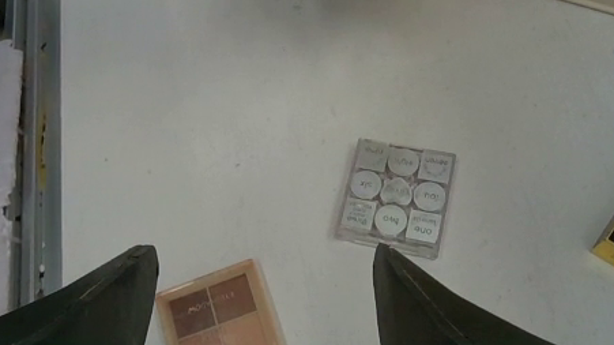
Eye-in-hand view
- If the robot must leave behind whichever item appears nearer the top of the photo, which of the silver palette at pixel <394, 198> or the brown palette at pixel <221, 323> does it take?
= the brown palette
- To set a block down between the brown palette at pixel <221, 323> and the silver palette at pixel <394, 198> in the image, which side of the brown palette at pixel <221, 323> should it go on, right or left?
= right
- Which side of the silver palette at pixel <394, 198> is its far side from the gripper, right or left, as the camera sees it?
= right
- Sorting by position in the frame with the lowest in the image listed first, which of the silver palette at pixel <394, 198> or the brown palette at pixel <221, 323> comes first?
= the brown palette
